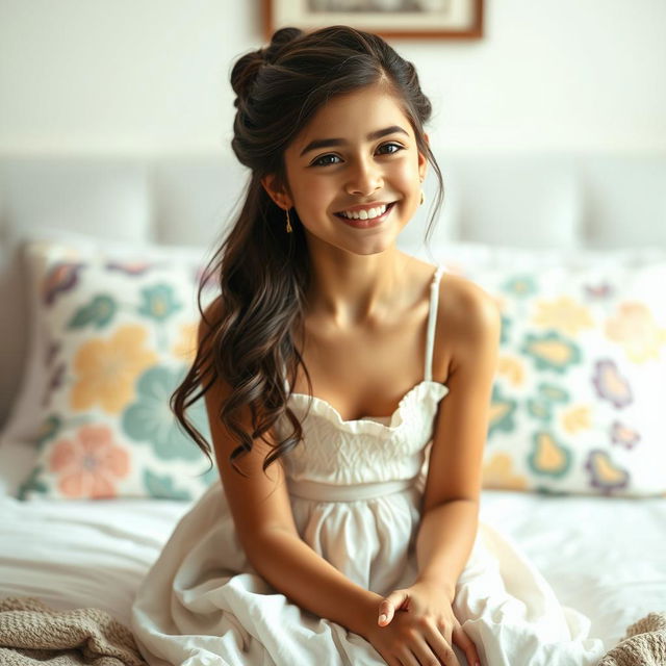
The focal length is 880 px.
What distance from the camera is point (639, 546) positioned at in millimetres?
1507

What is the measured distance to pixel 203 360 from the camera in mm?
1305

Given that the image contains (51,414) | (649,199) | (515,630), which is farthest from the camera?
(649,199)

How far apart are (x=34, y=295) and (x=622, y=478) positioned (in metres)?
1.31

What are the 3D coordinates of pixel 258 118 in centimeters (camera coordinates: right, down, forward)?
(-10, -30, 121)

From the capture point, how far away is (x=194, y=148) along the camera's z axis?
89.4 inches

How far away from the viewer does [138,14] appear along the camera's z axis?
2205 millimetres

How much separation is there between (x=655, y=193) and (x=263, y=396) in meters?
1.28

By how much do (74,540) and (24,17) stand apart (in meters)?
1.38

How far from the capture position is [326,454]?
1.30 meters

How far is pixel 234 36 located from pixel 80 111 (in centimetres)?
44

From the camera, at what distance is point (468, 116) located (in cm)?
224

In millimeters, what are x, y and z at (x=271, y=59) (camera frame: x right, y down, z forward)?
(-87, -382, 1229)

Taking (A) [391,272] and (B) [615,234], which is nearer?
(A) [391,272]

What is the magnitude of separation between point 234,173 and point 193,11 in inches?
17.1

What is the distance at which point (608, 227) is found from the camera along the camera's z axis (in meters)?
2.12

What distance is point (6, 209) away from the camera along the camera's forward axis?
214 cm

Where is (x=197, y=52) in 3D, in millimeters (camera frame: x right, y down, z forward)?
(-343, -709, 2219)

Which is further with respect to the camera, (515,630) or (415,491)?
(415,491)

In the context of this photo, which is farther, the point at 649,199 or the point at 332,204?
the point at 649,199

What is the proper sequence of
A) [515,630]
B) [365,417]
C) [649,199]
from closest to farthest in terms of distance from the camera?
1. [515,630]
2. [365,417]
3. [649,199]

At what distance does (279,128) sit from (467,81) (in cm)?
117

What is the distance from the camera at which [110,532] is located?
1565 mm
